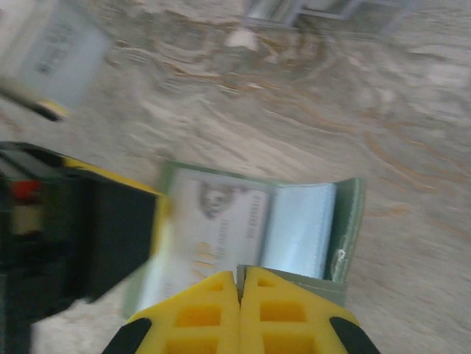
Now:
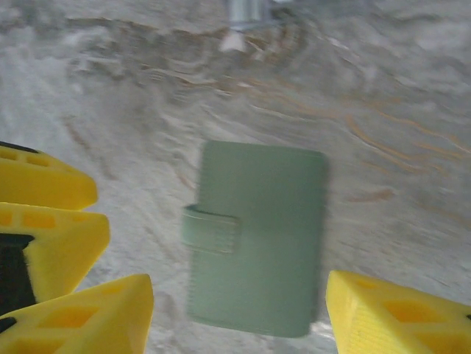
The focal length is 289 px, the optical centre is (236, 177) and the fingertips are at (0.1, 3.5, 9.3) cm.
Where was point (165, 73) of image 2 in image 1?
[151, 56]
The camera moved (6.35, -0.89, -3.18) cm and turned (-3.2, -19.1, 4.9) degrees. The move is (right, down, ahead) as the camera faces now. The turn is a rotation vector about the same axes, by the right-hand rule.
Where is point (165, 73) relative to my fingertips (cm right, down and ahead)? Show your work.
Same point in image 1: (151, 56)
Lens distortion: small
With the camera's turn undone = (151, 56) rotated by (3.2, 19.1, -4.9) degrees = (238, 46)
Disparity in x = 238 - 165 = 73 px
Pixels from centre = 238 - 236 = 2 px
Depth = (focal length * move right - pixels from centre * move ahead) / disparity = (289 * 6.35 - 2 * (-3.18)) / 73 = (1835.15 - (-6.36)) / 73 = 1841.51 / 73 = 25.2 cm
Right of the camera = (x - centre x) * depth / focal length = (165 - 236) * 25.2 / 289 = -6.2 cm
Down from the camera = (y - centre y) * depth / focal length = (73 - 177) * 25.2 / 289 = -9.1 cm
Offset = (right, down, depth) - fingertips = (-6.2, -9.1, 25.2) - (0.1, 3.5, 9.3) = (-6.3, -12.6, 15.9) cm
Between the fingers? no
